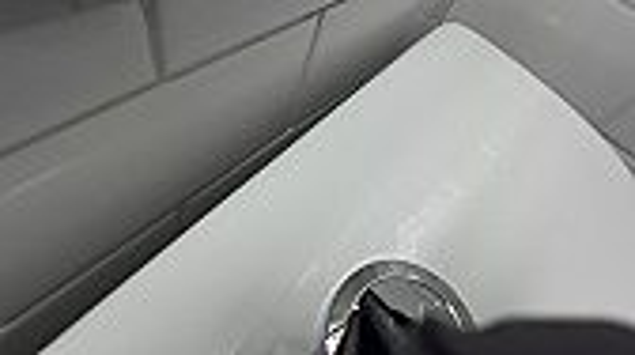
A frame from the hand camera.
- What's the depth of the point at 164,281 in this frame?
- It's 21.7 cm away.
